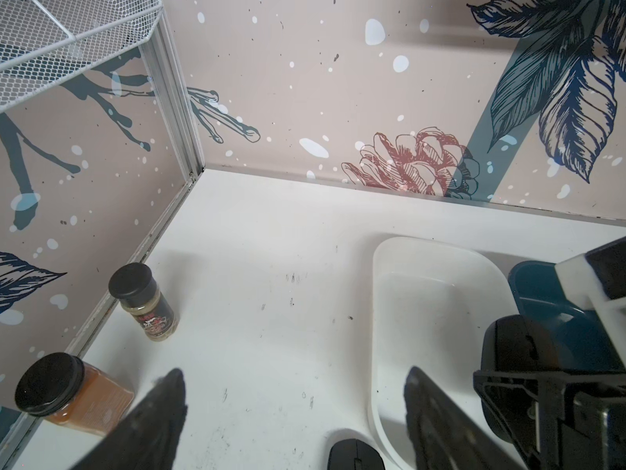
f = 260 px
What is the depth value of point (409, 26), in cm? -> The camera is 39.3 cm from point (409, 26).
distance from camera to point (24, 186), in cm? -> Depth: 27.2 cm.
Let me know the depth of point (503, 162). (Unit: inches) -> The depth is 20.4 in.
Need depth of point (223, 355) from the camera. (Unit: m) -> Somewhere near 0.324 m.
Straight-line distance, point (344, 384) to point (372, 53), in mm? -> I get 448 mm.
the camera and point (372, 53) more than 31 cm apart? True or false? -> true
